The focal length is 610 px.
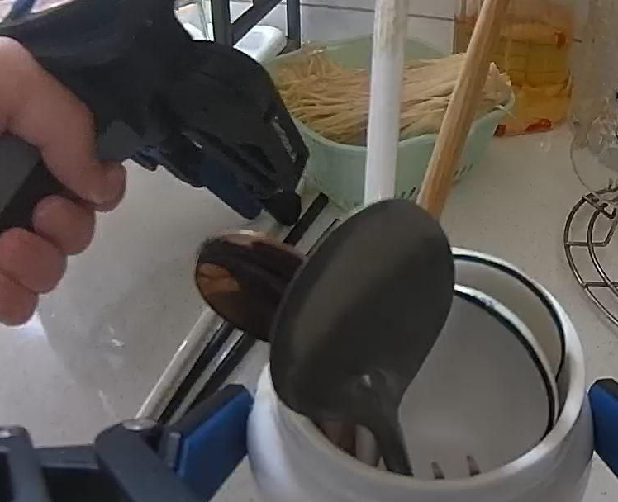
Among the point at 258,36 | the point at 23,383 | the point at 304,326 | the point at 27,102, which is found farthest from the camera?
the point at 258,36

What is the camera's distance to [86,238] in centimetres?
22.4

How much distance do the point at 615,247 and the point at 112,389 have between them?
0.942ft

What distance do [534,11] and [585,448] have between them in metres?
0.358

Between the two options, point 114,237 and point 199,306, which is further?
point 114,237

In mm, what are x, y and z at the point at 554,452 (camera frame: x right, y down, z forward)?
(42, 36, 97)

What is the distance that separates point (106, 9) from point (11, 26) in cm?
4.0

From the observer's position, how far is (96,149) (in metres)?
0.226

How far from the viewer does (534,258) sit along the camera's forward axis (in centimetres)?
32.8

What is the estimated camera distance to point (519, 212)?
0.361m

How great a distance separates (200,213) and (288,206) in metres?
0.074

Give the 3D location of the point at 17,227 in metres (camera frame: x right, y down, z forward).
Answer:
(-0.103, -0.008, 0.196)

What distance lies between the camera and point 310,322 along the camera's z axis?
0.319ft

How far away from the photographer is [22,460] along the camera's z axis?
0.079 meters

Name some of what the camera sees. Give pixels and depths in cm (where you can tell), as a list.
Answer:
- black spoon [363,297]
- white utensil crock [325,480]: 9.9 cm
- fork [438,470]

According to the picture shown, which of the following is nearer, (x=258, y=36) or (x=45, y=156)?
(x=45, y=156)

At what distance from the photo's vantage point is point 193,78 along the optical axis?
226 mm

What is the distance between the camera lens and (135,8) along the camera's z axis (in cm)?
18.5
